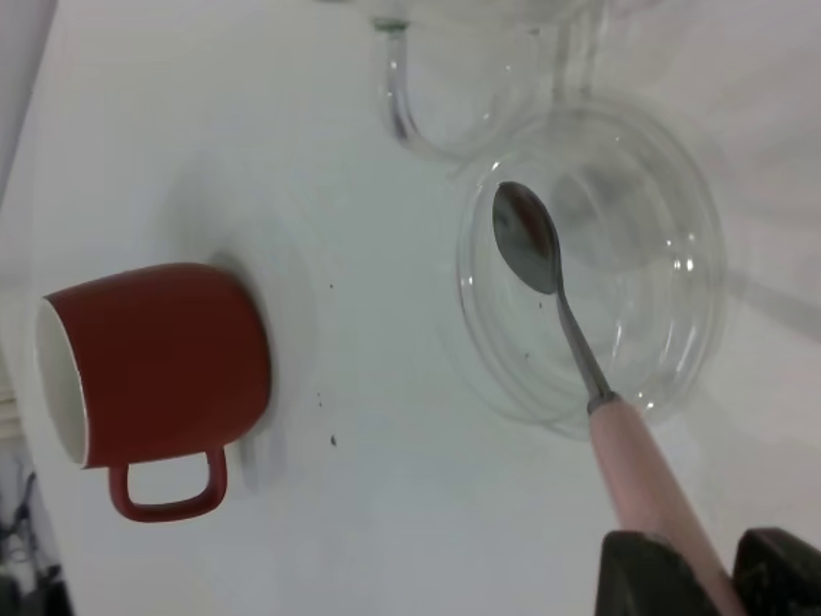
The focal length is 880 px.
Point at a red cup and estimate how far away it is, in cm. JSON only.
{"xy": [152, 354], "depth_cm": 37.6}
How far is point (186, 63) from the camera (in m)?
0.427
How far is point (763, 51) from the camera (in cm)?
18.7
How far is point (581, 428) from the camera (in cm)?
25.0
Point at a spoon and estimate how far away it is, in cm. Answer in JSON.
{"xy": [649, 500], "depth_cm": 13.2}
